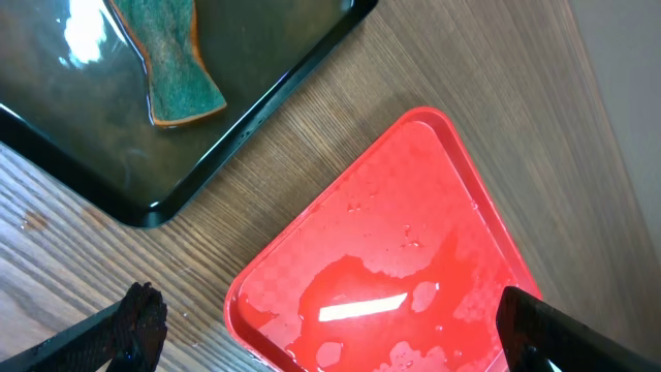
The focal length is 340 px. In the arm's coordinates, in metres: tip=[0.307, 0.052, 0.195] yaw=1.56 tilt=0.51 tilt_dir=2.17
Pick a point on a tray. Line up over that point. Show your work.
Tray: pixel (136, 166)
Going straight down, the gripper lands at: (225, 188)
Gap right in the picture ≈ -0.064 m
Gap up in the picture ≈ 0.021 m
Picture right, in the arm's axes = (cos(yaw), sin(yaw)) = (cos(1.56), sin(1.56)) = (0.011, 1.000)
Picture up, in the arm's axes = (-sin(yaw), cos(yaw)) = (-1.000, 0.011)
Move = gap right · picture right + gap up · picture up = -0.064 · (0.011, 1.000) + 0.021 · (-1.000, 0.011) = (-0.022, -0.064) m
New position = tip + move = (0.307, 0.052) + (-0.022, -0.064) = (0.285, -0.012) m
Distance to move = √((-0.022)² + (-0.064)²) = 0.068 m
Lined up already (within 0.02 m)? 0.068 ≥ 0.02, so no
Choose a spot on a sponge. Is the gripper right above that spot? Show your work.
Sponge: pixel (159, 21)
Going straight down, the gripper lands at: (225, 188)
Gap right in the picture ≈ -0.041 m
Gap up in the picture ≈ 0.117 m
Picture right, in the arm's axes = (cos(yaw), sin(yaw)) = (cos(1.56), sin(1.56)) = (0.011, 1.000)
Picture up, in the arm's axes = (-sin(yaw), cos(yaw)) = (-1.000, 0.011)
Move = gap right · picture right + gap up · picture up = -0.041 · (0.011, 1.000) + 0.117 · (-1.000, 0.011) = (-0.117, -0.040) m
New position = tip + move = (0.307, 0.052) + (-0.117, -0.040) = (0.190, 0.012) m
Distance to move = √((-0.117)² + (-0.040)²) = 0.124 m
Lined up (within 0.02 m)? 0.124 ≥ 0.02, so no
